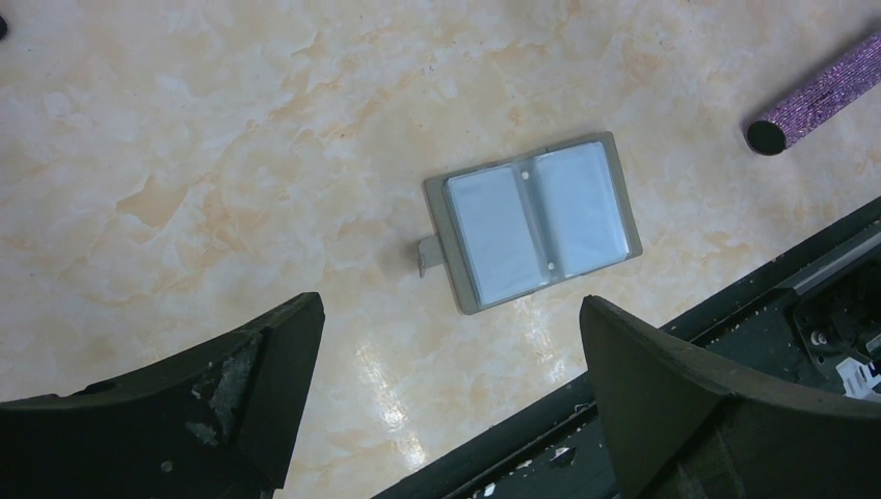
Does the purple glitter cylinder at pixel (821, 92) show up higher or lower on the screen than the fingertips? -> The purple glitter cylinder at pixel (821, 92) is higher in the photo.
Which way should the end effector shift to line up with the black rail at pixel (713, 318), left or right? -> Right for the black rail at pixel (713, 318).
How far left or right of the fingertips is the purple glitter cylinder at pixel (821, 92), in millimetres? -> Maybe 327 mm to the right.
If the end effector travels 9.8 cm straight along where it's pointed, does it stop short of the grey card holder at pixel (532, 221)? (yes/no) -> yes
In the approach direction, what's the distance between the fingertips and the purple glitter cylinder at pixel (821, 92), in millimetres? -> Roughly 275 mm ahead of the tips.
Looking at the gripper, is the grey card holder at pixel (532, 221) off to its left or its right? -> The answer is right.
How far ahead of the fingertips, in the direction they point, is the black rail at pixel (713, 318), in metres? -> Looks like 0.129 m.
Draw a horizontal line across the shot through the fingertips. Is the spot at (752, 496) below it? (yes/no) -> Yes.
